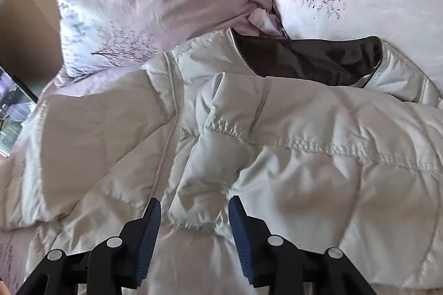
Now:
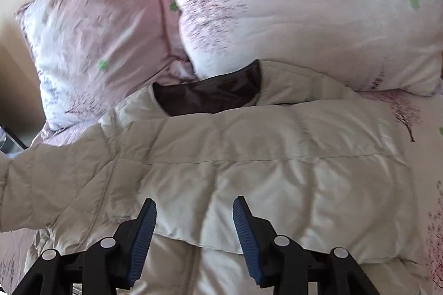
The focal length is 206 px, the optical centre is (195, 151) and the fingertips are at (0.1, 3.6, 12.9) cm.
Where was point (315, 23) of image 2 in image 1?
[435, 24]
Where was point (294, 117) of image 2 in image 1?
[416, 118]
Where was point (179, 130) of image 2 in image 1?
[296, 100]
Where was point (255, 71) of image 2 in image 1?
[371, 49]
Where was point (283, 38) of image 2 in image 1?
[403, 25]
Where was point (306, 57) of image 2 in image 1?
[417, 53]
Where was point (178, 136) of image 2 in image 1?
[295, 108]
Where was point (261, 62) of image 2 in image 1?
[381, 42]
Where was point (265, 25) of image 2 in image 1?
[388, 3]
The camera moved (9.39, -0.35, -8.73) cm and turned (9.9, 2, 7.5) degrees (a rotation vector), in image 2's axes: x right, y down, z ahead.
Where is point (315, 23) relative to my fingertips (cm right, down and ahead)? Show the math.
In image 1: (435, 24)
Lens distortion: too large to triangulate
Estimated depth: about 17.9 cm
Right of the camera: about 14.4 cm
Down from the camera: about -15.3 cm
Offset = (right, down, depth) - fingertips = (14.4, -15.3, 17.9) - (0.1, 3.6, 12.9) = (14.3, -18.9, 5.0) cm
Would closing now pinch that exact spot? no
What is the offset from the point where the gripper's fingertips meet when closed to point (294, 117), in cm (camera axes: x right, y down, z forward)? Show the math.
In image 1: (416, 118)
Lens distortion: too large to triangulate
Estimated depth: about 22.0 cm
Right of the camera: about 11.7 cm
Down from the camera: about -4.0 cm
Offset = (right, down, depth) - fingertips = (11.7, -4.0, 22.0) - (0.1, 3.6, 12.9) = (11.6, -7.6, 9.1) cm
Would closing now pinch that exact spot? no
